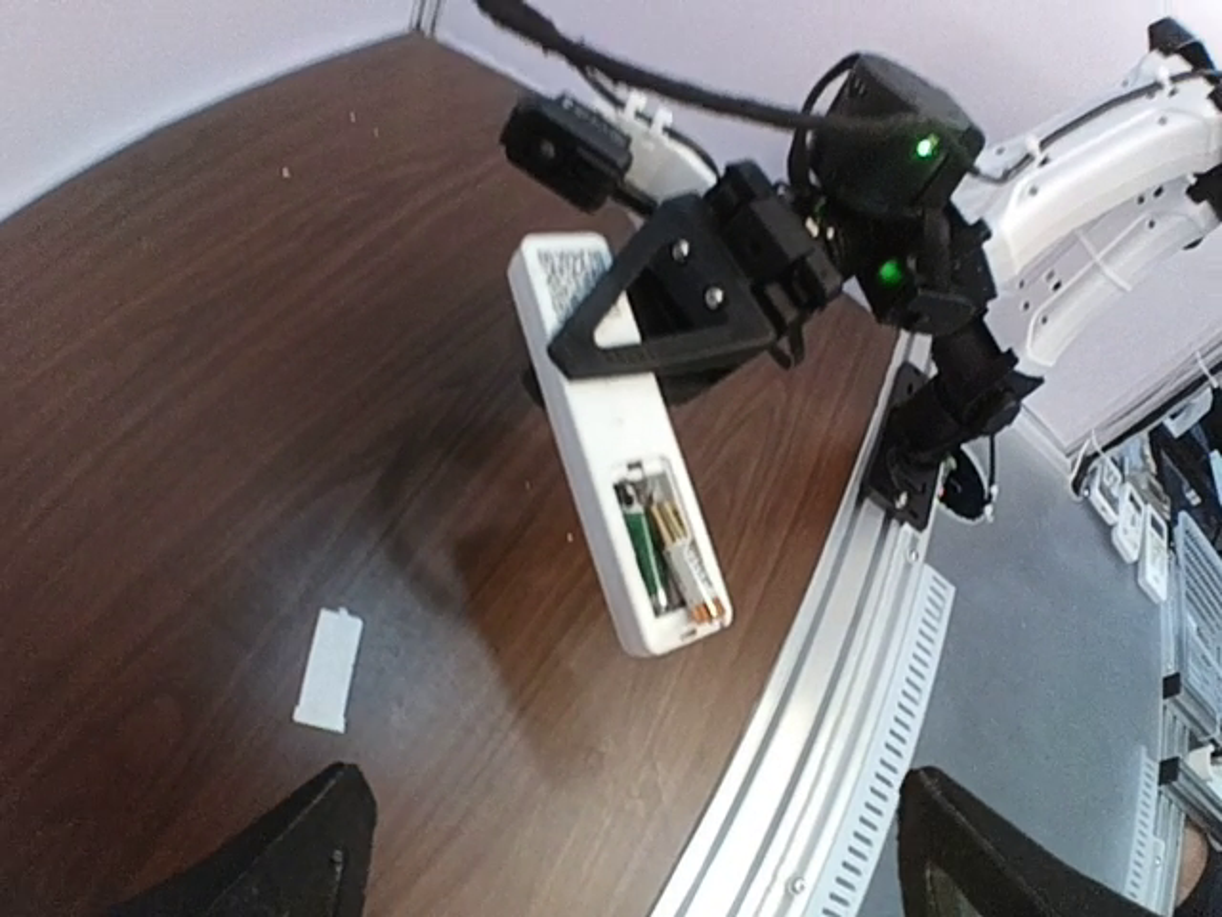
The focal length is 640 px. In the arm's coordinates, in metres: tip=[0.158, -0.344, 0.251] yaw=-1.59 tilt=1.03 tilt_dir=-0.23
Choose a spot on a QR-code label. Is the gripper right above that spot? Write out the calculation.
QR-code label: at (569, 268)
Going straight down, the gripper lands at: (468, 828)
Error right in the image ~ -0.010 m, after correcting for the viewing angle (in raw pixels, the point is right of the landing spot)
Error up in the image ~ 0.174 m
Image right, in the arm's axes = (cos(yaw), sin(yaw)) = (cos(-1.59), sin(-1.59)) = (-0.019, -1.000)
Image up, in the arm's axes = (-sin(yaw), cos(yaw)) = (1.000, -0.019)
Move = error right * image right + error up * image up = -0.010 * (-0.019, -1.000) + 0.174 * (1.000, -0.019) = (0.174, 0.007) m
Target = tip + move = (0.158, -0.344) + (0.174, 0.007) = (0.332, -0.337) m
Length of the move = sqrt(0.174**2 + 0.007**2) = 0.174 m
Lined up (within 0.02 m)? 0.174 >= 0.02, so no
